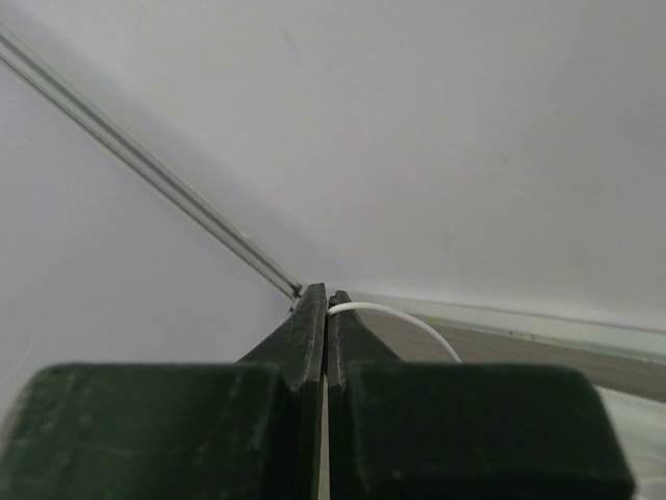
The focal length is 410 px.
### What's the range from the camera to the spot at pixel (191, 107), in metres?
0.437

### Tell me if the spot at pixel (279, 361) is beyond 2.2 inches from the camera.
yes

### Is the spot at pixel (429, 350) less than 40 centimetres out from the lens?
no

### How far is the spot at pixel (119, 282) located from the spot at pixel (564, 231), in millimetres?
576

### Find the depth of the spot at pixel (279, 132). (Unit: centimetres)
40.3

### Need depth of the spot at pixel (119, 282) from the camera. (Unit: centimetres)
59.7

